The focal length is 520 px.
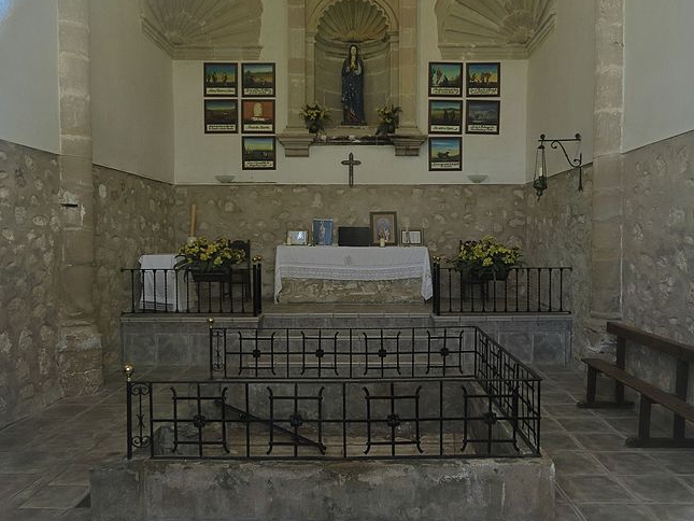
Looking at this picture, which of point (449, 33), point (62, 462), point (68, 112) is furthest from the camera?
point (449, 33)

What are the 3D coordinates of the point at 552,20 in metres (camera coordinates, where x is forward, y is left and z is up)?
(7.27, -2.88, 3.35)

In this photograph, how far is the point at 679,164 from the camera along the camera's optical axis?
4.22 metres

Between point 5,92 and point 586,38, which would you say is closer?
point 5,92

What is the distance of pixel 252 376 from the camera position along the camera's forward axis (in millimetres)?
4922

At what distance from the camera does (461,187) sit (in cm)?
908

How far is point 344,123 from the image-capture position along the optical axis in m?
9.58

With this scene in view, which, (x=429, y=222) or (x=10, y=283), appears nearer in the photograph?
(x=10, y=283)

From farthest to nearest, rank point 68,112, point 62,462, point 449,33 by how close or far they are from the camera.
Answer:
point 449,33 > point 68,112 > point 62,462

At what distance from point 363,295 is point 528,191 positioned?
3.45 meters

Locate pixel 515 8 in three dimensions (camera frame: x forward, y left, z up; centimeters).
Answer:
(831, -270, 403)

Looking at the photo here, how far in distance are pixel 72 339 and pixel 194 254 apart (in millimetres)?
1884

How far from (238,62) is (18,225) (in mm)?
5497

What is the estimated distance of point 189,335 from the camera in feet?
20.6

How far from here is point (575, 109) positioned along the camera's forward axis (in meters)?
6.39

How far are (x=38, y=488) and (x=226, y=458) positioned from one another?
1.35 metres

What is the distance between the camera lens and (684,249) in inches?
162

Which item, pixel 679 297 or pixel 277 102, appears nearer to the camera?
pixel 679 297

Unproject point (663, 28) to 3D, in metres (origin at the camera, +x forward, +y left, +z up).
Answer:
(4.45, -2.73, 2.00)

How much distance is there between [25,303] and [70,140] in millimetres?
1694

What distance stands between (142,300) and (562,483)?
541cm

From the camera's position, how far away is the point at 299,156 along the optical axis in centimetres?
916

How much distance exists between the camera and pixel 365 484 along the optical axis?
2.83 metres
